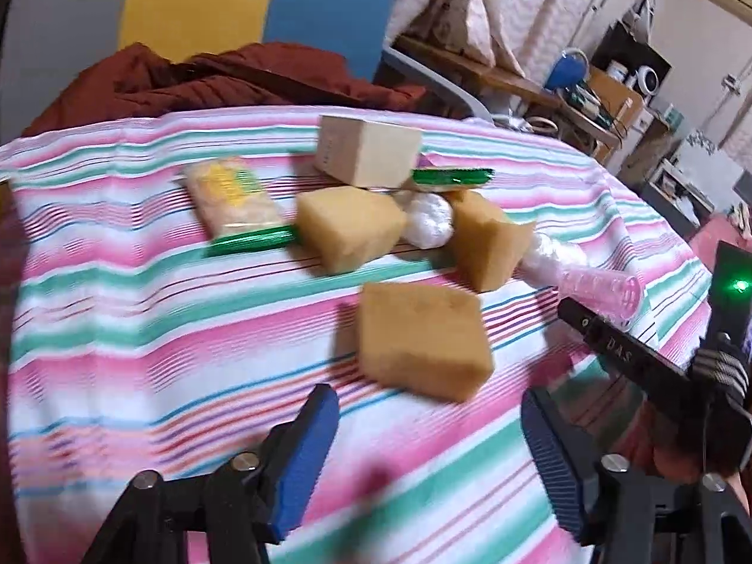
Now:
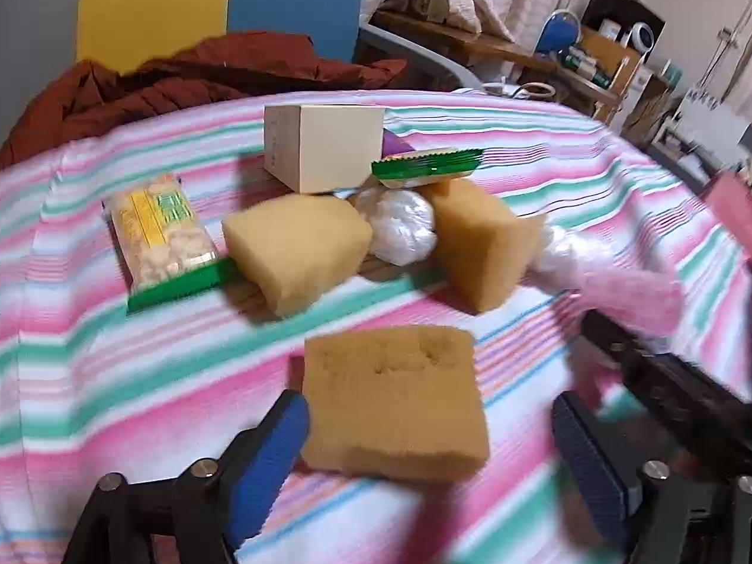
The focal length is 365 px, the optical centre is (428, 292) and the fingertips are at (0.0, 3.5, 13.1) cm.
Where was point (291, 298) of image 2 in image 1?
[347, 259]
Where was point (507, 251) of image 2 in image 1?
[506, 246]
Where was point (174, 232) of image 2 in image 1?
[251, 199]
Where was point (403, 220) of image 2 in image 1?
[430, 214]
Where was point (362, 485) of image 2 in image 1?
[393, 392]
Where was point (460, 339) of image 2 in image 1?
[473, 300]
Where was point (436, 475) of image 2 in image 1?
[448, 391]
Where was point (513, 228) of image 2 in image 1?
[511, 229]
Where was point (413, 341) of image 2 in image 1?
[440, 295]
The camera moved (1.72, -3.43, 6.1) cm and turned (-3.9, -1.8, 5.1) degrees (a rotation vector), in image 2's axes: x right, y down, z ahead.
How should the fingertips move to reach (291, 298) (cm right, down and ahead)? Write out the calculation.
In image 1: (347, 259)
Lens distortion: small
Without the rotation = (347, 259) rotated by (3.9, 1.8, -5.1) degrees = (355, 241)
Disparity in x = 355 - 291 = 64 px
Pixels from centre = 355 - 428 = -73 px
Depth = (focal length * move right - pixels from centre * move ahead) / disparity = (365 * 1.72 - (-73) * 6.1) / 64 = (627.8 - (-445.3)) / 64 = 1073.1 / 64 = 16.8 cm
Right of the camera ~ -6.6 cm
Down from the camera ~ 0.3 cm
Offset = (right, down, depth) - fingertips = (-6.6, 0.3, 16.8) - (0.0, 3.5, 13.1) = (-6.6, -3.2, 3.7) cm
Would closing now pinch that exact spot? no
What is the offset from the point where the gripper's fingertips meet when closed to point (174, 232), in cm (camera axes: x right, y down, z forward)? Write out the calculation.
In image 1: (251, 199)
Lens distortion: too large to triangulate
Depth ~ 15.8 cm
Right of the camera ~ -13.5 cm
Down from the camera ~ -3.2 cm
Offset = (right, down, depth) - fingertips = (-13.5, -3.2, 15.8) - (0.0, 3.5, 13.1) = (-13.5, -6.7, 2.7) cm
Would closing now pinch that exact spot? no
